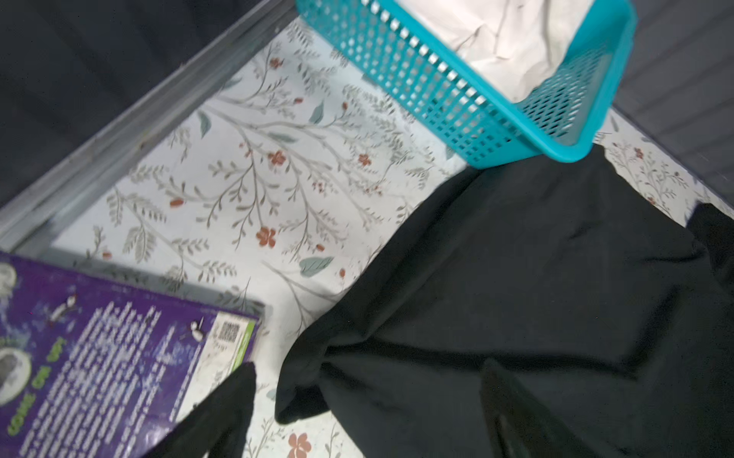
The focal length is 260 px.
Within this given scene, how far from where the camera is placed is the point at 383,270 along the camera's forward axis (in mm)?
252

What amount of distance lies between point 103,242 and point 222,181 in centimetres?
9.8

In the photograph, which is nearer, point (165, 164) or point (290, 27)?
point (165, 164)

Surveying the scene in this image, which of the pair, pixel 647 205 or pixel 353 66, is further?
pixel 647 205

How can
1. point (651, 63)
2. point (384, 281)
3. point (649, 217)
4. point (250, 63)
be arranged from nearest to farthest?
point (384, 281) → point (250, 63) → point (649, 217) → point (651, 63)

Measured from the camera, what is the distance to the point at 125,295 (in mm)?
184

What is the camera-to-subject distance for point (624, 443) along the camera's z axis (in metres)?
0.27

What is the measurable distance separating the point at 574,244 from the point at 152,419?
0.43m

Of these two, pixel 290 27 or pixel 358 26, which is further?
pixel 290 27

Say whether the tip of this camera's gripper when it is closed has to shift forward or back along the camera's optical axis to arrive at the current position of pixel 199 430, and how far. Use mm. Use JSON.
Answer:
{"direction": "back", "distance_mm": 30}

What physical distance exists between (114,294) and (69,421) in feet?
0.23

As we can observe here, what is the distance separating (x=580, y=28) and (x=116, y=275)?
544 mm

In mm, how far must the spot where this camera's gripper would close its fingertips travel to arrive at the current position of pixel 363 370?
125

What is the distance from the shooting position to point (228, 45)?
302mm

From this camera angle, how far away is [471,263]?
0.879 feet

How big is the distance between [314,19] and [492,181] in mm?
254

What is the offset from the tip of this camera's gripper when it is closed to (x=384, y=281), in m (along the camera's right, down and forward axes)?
(0.017, -0.004, 0.151)

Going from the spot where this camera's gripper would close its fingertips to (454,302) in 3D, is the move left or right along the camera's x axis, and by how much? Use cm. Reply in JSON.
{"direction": "right", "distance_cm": 8.6}

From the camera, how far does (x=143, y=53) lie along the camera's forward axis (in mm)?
258

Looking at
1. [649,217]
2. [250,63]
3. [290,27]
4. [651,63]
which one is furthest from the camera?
[651,63]

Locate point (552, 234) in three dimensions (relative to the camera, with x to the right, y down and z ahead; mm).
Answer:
(225, 6, 312)

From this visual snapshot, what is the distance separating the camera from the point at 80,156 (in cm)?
25.2

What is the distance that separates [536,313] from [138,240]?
386mm

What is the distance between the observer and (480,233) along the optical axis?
0.28 meters

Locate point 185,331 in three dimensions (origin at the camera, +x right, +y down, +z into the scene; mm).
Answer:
(-131, 70, 186)

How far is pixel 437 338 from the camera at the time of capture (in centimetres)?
23.9

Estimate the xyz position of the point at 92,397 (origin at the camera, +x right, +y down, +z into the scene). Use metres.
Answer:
(-0.174, 0.100, 0.163)
